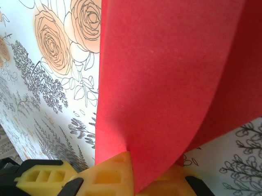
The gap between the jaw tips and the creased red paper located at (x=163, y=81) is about 6 cm.
